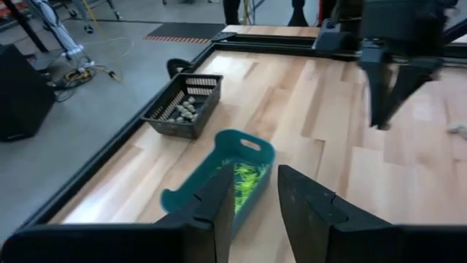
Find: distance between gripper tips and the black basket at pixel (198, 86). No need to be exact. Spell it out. forty-four centimetres
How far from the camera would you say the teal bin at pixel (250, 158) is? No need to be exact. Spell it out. thirty-seven centimetres
